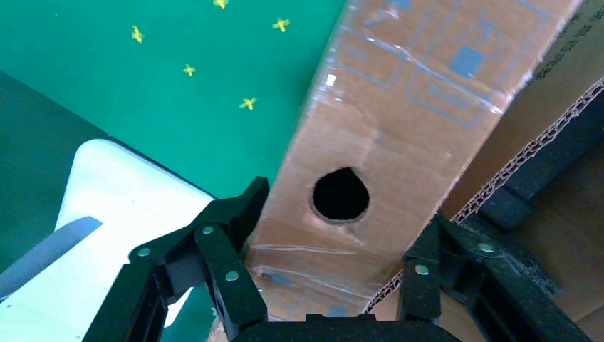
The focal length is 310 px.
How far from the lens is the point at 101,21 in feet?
1.158

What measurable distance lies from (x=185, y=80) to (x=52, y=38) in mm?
168

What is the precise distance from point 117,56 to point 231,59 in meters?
0.141

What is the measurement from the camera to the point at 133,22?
1.144 ft

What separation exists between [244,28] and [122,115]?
0.198 meters

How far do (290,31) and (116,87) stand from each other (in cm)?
23.0

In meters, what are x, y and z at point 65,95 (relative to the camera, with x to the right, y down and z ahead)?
(-0.308, -0.103, 0.398)

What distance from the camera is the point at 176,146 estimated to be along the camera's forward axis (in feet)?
1.335

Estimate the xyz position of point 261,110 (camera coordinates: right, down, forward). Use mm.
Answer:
(-52, -77, 374)

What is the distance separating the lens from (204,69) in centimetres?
36.1

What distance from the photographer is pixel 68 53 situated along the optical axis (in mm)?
374

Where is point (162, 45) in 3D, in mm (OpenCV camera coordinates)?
(-164, -149, 355)

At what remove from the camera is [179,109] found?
0.385 metres

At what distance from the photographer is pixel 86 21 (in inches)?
13.98

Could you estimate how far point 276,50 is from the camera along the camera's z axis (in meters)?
0.343

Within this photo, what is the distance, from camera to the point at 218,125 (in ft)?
1.270

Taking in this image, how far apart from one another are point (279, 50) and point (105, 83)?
0.737 ft

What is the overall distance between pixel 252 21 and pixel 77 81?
242 mm
